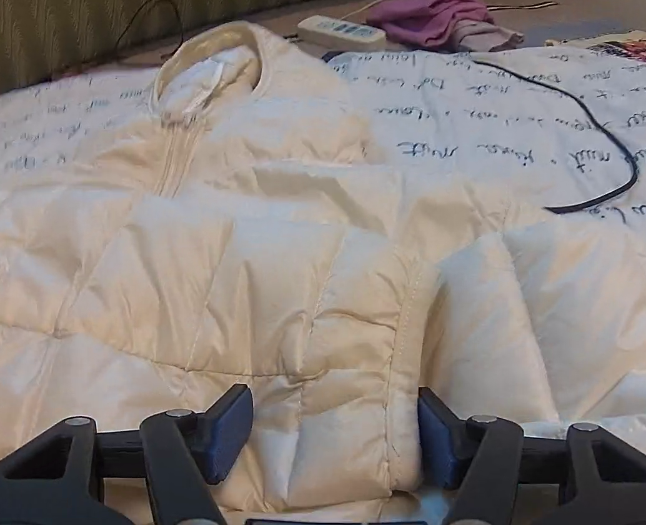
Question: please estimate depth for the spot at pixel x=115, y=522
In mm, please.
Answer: 54 millimetres

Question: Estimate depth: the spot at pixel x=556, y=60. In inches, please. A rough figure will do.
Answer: 18 inches

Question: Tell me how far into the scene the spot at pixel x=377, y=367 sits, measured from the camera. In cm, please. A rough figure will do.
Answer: 12 centimetres

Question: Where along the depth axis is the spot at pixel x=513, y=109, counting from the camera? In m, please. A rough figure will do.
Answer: 0.37 metres

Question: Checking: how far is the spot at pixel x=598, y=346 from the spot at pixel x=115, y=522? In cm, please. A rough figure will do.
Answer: 14 centimetres

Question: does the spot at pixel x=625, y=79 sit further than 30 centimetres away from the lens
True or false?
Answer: true

